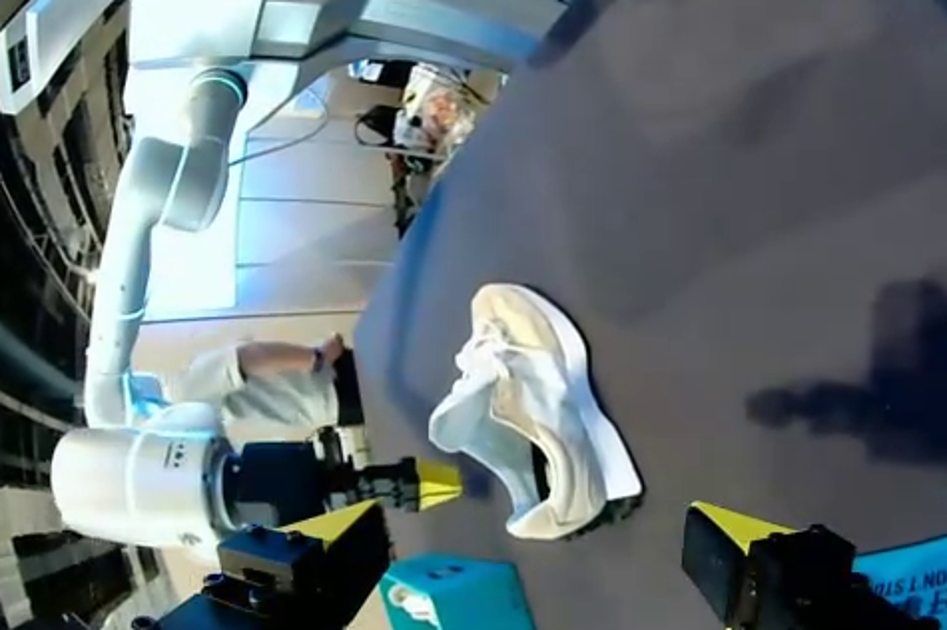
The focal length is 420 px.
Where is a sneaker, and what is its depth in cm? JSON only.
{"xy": [525, 411], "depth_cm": 35.5}
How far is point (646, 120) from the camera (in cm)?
34.2
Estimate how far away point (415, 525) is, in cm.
88.8
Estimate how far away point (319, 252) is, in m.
2.339
